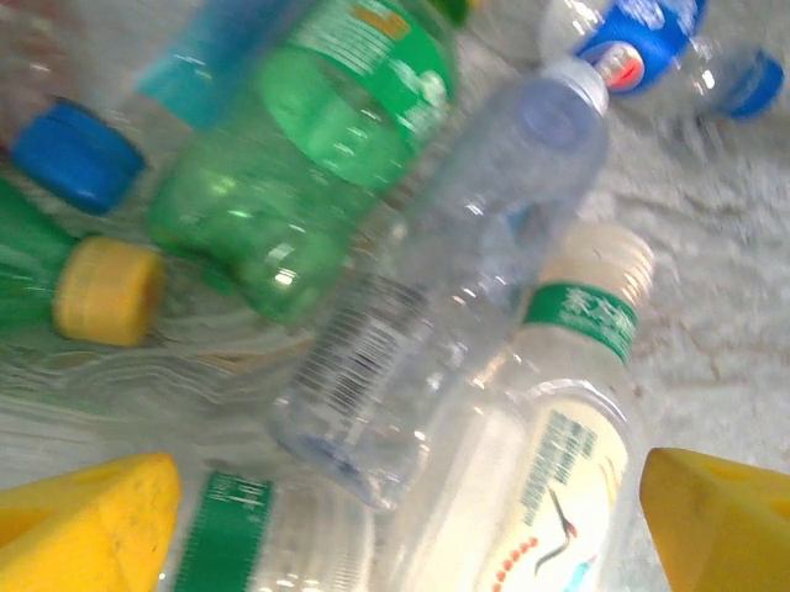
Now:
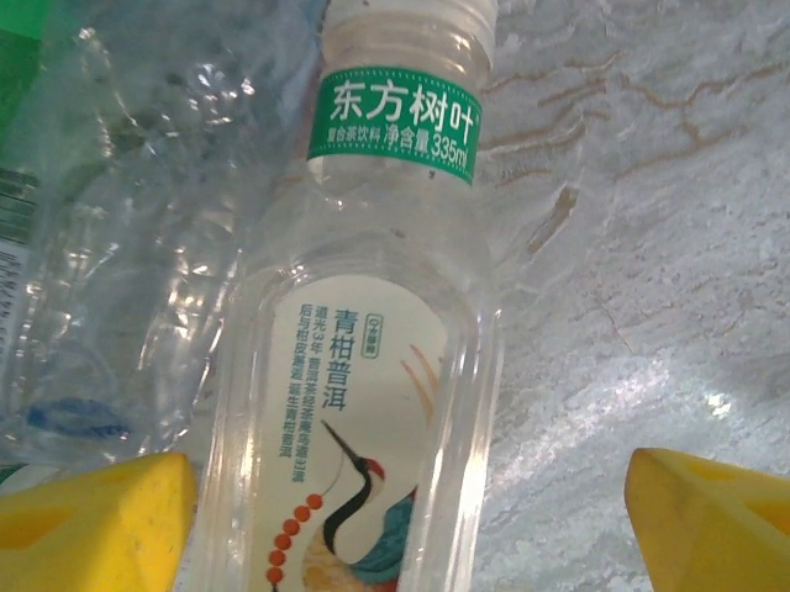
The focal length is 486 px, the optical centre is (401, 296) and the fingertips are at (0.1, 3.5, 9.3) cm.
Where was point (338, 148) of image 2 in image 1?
[568, 325]
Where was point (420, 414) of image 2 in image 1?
[606, 504]
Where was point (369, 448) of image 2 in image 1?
[573, 516]
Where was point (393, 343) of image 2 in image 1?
[598, 452]
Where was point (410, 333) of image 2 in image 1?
[608, 450]
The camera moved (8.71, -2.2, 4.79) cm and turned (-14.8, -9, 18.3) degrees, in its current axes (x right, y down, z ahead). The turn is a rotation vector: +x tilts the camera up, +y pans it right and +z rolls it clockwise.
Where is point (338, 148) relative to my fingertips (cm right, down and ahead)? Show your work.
In image 1: (568, 325)
Lens distortion: small
Corrected for the turn = (568, 325) rotated by (14.8, 9, -18.3) degrees = (645, 124)
Disparity in x = 645 - 338 = 307 px
Pixels from centre = 645 - 401 = 244 px
Depth = (focal length · move right - pixels from centre · move ahead) / disparity = (486 · 8.71 - 244 · 4.79) / 307 = (4233.06 - 1168.76) / 307 = 3064.3 / 307 = 10.0 cm
Right of the camera = (x - centre x) · depth / focal length = (338 - 401) · 10.0 / 486 = -1.3 cm
Down from the camera = (y - centre y) · depth / focal length = (148 - 296) · 10.0 / 486 = -3.0 cm
Offset = (right, down, depth) - fingertips = (-1.3, -3.0, 10.0) - (0.1, 3.5, 9.3) = (-1.4, -6.5, 0.7) cm
Between the fingers? no
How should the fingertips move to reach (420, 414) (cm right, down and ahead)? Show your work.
In image 1: (606, 504)
Lens distortion: small
Corrected for the turn = (606, 504) rotated by (14.8, 9, -18.3) degrees = (726, 294)
Disparity in x = 726 - 420 = 306 px
Pixels from centre = 726 - 401 = 325 px
Depth = (focal length · move right - pixels from centre · move ahead) / disparity = (486 · 8.71 - 325 · 4.79) / 306 = (4233.06 - 1556.75) / 306 = 2676.31 / 306 = 8.7 cm
Right of the camera = (x - centre x) · depth / focal length = (420 - 401) · 8.7 / 486 = 0.3 cm
Down from the camera = (y - centre y) · depth / focal length = (414 - 296) · 8.7 / 486 = 2.1 cm
Offset = (right, down, depth) - fingertips = (0.3, 2.1, 8.7) - (0.1, 3.5, 9.3) = (0.2, -1.4, -0.6) cm
Between the fingers? maybe
